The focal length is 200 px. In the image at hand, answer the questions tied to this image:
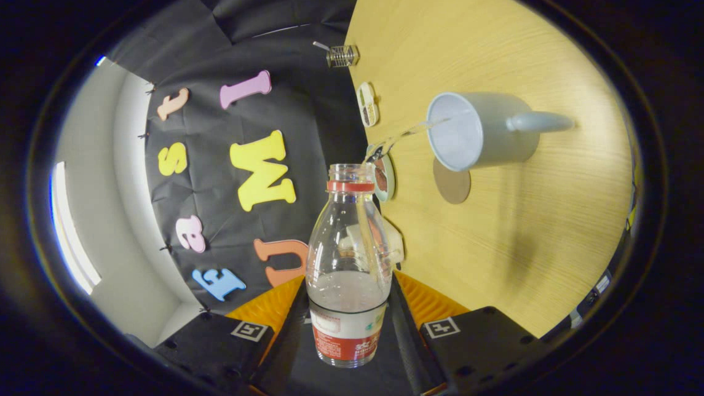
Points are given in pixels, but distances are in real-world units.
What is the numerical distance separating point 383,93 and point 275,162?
56.7 centimetres

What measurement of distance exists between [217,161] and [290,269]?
2.256 feet

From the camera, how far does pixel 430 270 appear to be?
0.459m

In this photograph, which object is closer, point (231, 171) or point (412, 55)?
point (412, 55)

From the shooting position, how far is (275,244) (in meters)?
0.837

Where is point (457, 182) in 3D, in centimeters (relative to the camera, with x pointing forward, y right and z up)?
(30.4, 18.2, 2.8)

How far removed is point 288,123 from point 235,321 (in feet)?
2.923

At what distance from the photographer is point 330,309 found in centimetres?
9.9

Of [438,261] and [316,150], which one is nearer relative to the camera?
[438,261]

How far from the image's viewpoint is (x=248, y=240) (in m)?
0.819

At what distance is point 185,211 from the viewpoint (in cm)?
75.6

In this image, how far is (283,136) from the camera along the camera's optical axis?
2.631 ft

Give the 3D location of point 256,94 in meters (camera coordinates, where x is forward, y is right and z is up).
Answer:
(0.748, -0.462, 0.574)

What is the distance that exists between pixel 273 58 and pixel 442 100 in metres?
1.073

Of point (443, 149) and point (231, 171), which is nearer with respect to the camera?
point (443, 149)

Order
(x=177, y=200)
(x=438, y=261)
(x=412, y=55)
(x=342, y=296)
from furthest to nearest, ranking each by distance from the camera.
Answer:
(x=177, y=200)
(x=438, y=261)
(x=412, y=55)
(x=342, y=296)

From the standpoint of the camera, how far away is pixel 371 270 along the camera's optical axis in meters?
0.104

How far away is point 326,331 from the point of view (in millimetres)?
102

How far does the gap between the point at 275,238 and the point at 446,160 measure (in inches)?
32.76

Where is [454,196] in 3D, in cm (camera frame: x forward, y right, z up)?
(32.3, 18.4, 0.2)

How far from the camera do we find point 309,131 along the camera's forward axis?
816mm

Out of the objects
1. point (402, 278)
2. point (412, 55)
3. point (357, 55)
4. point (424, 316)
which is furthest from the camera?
point (357, 55)

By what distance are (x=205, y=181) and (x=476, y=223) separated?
3.437ft
